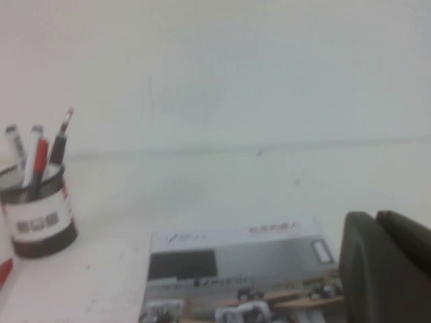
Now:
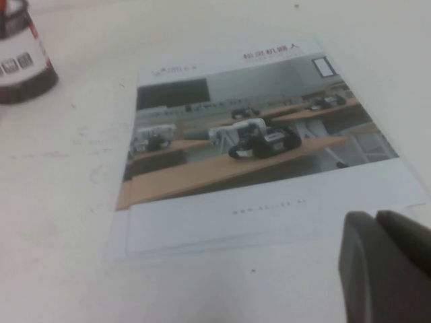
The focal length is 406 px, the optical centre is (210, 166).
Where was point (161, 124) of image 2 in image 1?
[171, 297]
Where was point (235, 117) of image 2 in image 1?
[240, 298]
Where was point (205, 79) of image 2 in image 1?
[213, 251]
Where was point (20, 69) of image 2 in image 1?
[46, 227]
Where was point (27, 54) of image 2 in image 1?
[55, 213]
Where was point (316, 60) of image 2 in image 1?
[315, 243]
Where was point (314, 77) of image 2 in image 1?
[314, 262]
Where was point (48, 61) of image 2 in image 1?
[71, 218]
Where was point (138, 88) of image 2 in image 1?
[151, 254]
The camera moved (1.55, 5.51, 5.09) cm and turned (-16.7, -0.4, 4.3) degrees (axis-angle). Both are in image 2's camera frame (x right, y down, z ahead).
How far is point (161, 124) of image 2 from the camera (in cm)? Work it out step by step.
In image 1: (171, 297)
Lens distortion: small
Without the rotation = (171, 297) rotated by (16.7, 0.4, -4.3) degrees = (181, 177)
Parallax in y = 177 - 124 = 53 px
Pixels from centre = 177 - 166 = 11 px
Depth = (focal length * move down - pixels from centre * move ahead) / parallax = (406 * 5.51 - 11 * 5.09) / 53 = (2237.06 - 55.99) / 53 = 2181.07 / 53 = 41.2 cm
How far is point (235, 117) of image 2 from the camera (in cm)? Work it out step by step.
In image 1: (240, 298)
Lens distortion: small
Without the rotation = (240, 298) rotated by (16.7, 0.4, -4.3) degrees = (246, 173)
Parallax in y = 173 - 117 = 56 px
Pixels from centre = 173 - 166 = 7 px
Depth = (focal length * move down - pixels from centre * move ahead) / parallax = (406 * 5.51 - 7 * 5.09) / 56 = (2237.06 - 35.63) / 56 = 2201.43 / 56 = 39.3 cm
